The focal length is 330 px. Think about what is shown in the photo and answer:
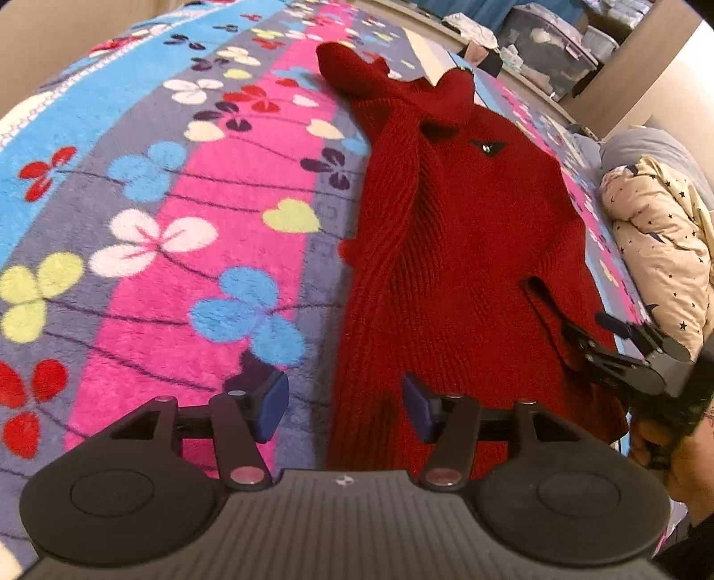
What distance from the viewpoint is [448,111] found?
392 millimetres

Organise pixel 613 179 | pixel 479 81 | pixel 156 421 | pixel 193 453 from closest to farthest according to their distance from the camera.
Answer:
pixel 156 421
pixel 193 453
pixel 613 179
pixel 479 81

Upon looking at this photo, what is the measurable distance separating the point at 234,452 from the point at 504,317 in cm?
26.4

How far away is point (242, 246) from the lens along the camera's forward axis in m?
0.217

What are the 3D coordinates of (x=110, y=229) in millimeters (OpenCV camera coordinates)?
(-159, -46, 178)

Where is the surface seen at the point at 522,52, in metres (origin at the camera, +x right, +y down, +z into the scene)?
(1.082, -1.520, 1.415)

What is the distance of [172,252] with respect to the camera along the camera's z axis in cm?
19.2

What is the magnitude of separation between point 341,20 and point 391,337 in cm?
97.1

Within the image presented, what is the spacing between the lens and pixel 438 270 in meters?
0.253

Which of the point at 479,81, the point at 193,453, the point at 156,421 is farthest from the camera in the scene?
the point at 479,81

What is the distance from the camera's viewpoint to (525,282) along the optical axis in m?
0.304

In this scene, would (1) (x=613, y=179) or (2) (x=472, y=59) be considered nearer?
(1) (x=613, y=179)

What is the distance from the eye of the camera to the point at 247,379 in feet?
0.569

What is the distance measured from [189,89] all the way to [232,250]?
0.796 ft

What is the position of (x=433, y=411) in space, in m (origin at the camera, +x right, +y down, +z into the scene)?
(0.027, 0.036, 0.099)

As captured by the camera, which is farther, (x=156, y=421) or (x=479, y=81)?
(x=479, y=81)

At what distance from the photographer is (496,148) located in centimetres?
44.8

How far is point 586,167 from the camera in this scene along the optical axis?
1.063 m

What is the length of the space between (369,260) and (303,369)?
0.080 meters

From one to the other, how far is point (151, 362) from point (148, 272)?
0.192 ft

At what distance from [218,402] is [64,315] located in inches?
5.29

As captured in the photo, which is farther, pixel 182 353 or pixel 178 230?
pixel 178 230

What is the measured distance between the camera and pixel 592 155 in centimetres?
108.2
